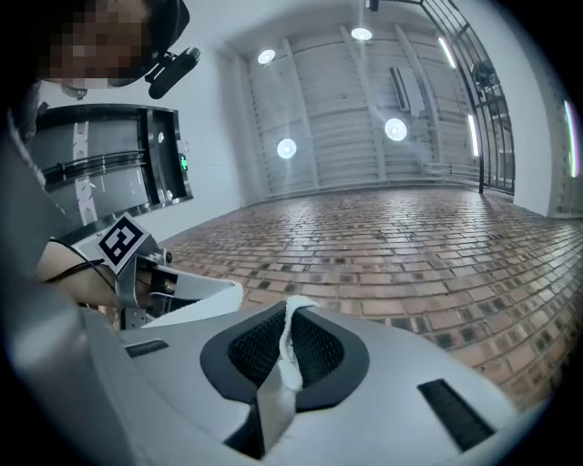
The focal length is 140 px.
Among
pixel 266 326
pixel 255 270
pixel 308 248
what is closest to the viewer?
pixel 266 326

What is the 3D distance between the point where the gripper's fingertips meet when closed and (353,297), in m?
0.36

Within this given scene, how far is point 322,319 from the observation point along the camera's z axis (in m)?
0.08

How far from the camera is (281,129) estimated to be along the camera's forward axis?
12.042ft

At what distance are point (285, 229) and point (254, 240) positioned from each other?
0.867ft

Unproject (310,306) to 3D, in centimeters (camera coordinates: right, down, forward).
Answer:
(1.4, 6.0, 10.1)

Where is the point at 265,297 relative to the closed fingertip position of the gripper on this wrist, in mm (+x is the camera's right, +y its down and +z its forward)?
(-86, 176, 338)

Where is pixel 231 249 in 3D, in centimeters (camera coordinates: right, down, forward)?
(-42.2, 12.9, 90.5)

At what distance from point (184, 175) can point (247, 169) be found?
2.06 meters

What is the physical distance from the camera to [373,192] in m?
2.29

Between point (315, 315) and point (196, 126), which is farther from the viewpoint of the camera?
point (196, 126)

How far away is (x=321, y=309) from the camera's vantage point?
96mm

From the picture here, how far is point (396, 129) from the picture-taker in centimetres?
215.5

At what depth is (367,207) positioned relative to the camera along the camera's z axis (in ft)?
4.29

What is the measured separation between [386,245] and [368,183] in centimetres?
356.7

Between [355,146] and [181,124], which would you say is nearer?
[181,124]

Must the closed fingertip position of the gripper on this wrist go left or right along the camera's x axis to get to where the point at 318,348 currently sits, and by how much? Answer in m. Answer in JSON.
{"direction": "right", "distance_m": 0.024}

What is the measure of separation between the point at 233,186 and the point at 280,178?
1.50 m

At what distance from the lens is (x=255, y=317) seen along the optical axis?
0.272 feet

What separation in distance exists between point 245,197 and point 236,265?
3551mm

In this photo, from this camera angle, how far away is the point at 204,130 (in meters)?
2.46

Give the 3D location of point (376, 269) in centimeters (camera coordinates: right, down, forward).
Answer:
(31.8, 14.6, 45.9)

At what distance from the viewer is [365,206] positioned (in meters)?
1.41

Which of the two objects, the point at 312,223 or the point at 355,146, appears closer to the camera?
the point at 312,223

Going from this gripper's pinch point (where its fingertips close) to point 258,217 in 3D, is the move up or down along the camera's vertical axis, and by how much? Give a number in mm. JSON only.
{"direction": "up", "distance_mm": 233}

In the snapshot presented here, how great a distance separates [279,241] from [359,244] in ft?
1.62

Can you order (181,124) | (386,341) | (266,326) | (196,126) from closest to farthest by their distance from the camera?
(386,341) < (266,326) < (181,124) < (196,126)
